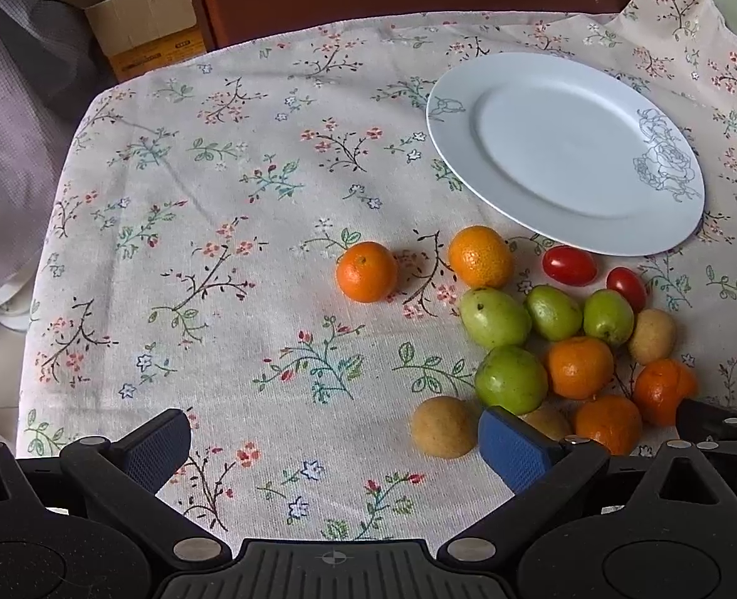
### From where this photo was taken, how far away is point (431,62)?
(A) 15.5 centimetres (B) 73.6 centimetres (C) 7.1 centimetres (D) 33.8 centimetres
(D)

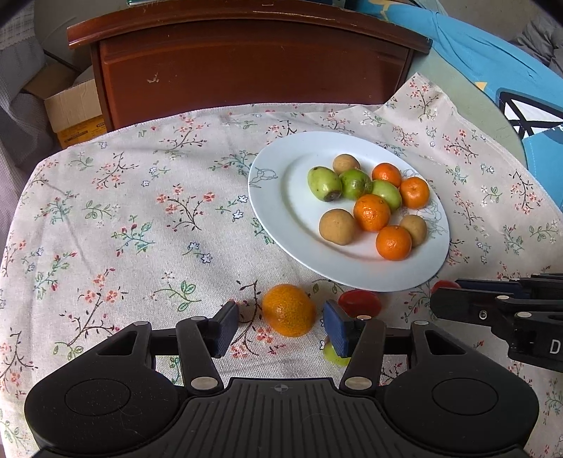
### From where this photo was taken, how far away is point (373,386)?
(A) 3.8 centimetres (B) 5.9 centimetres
(B)

